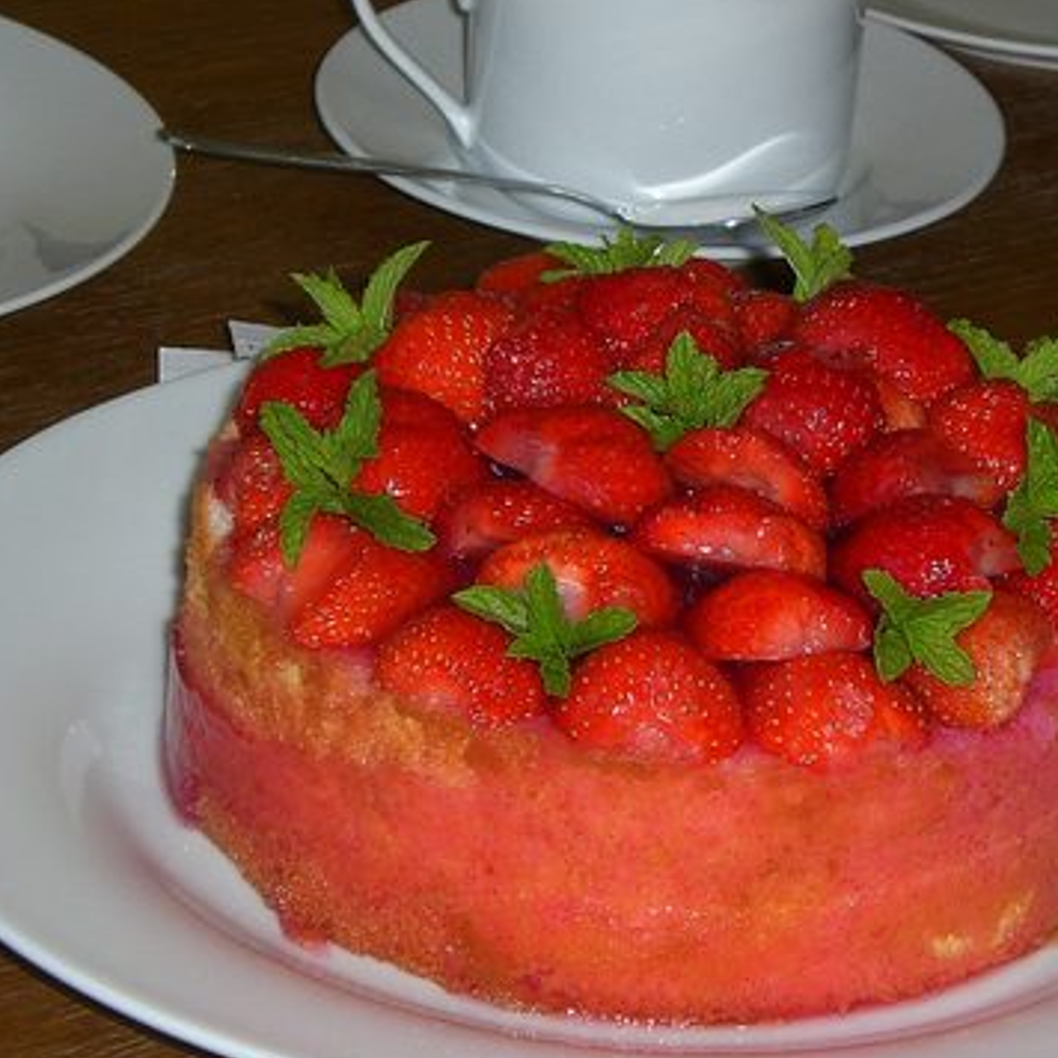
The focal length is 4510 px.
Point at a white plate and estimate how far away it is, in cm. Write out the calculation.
Position in the image: (881, 179)
Edge pixels: (322, 114), (1000, 150)
Span in the image = √((1000 - 322)² + (150 - 114)²) = 679 px
Real span ≈ 16.3 cm
Distance from the camera = focal length · real span / span in the image = 4510 · 16.3 / 679 = 108.3 cm
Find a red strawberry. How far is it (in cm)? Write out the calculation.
Position in the image: (586, 575)
Edge pixels: (488, 554), (676, 592)
Span in the image = √((676 - 488)² + (592 - 554)²) = 192 px
Real span ≈ 3.2 cm
Distance from the camera = focal length · real span / span in the image = 4510 · 3.2 / 192 = 75.2 cm
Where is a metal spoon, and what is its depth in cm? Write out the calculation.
Position in the image: (616, 212)
Edge pixels: (158, 135), (824, 206)
Span in the image = √((824 - 158)² + (206 - 135)²) = 670 px
Real span ≈ 15.3 cm
Distance from the camera = focal length · real span / span in the image = 4510 · 15.3 / 670 = 103.0 cm
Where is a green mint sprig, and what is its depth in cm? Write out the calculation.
Position in the image: (337, 474)
Edge pixels: (286, 402), (396, 548)
Span in the image = √((396 - 286)² + (548 - 402)²) = 183 px
Real span ≈ 3.2 cm
Distance from the camera = focal length · real span / span in the image = 4510 · 3.2 / 183 = 78.9 cm
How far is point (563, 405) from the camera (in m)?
0.803
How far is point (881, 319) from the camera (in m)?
0.840
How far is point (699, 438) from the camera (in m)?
0.791
